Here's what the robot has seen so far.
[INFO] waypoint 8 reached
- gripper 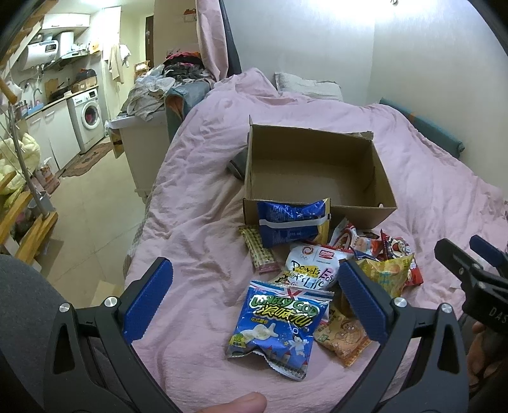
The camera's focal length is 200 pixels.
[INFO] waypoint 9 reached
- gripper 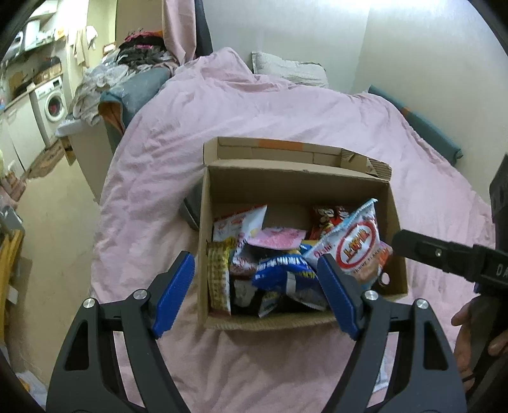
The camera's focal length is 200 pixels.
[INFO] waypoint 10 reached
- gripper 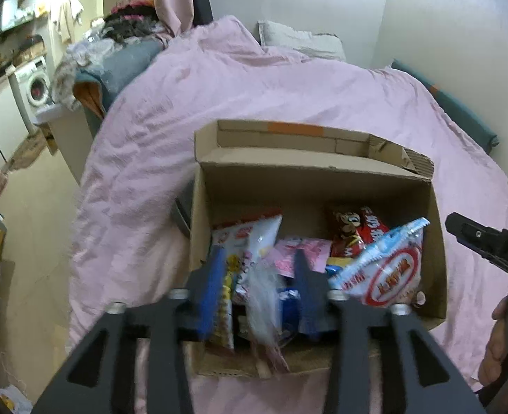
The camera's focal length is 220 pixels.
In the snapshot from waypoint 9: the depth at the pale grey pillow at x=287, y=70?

120.6 cm

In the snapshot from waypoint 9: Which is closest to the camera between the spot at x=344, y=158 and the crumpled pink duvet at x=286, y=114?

The spot at x=344, y=158

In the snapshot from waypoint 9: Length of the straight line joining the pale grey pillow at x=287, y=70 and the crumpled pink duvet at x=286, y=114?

82.5 cm

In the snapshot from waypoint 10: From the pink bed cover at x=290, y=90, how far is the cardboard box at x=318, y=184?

56.9 cm

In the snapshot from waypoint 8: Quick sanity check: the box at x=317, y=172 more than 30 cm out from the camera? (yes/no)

Yes

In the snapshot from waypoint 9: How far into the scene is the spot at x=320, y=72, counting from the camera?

126.5 cm

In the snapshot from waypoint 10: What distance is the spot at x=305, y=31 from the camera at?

110.8 cm

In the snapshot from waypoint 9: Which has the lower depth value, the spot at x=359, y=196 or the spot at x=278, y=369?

The spot at x=278, y=369

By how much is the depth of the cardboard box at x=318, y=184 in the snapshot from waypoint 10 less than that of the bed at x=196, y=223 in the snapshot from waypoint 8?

12.4 cm

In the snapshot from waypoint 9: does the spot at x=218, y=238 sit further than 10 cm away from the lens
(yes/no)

Yes

